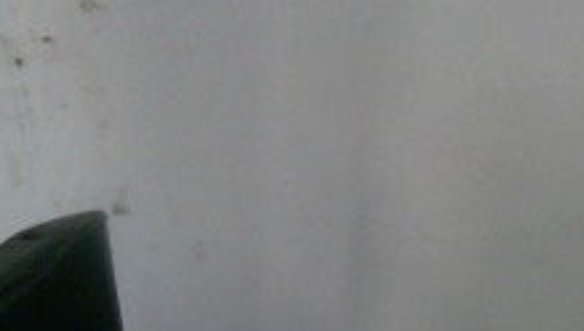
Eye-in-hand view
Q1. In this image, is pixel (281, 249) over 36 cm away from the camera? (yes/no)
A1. no

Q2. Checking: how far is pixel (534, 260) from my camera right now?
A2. Its depth is about 26.5 cm.

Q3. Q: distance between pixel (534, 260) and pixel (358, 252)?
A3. They're about 8.4 cm apart.

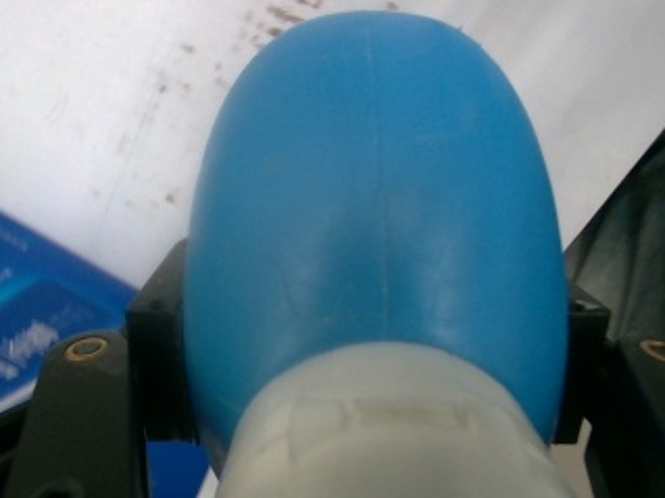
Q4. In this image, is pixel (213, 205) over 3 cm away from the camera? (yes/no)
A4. yes

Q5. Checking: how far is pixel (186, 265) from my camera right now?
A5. Its depth is about 7.9 cm.

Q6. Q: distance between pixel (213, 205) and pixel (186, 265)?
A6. They're about 1.2 cm apart.

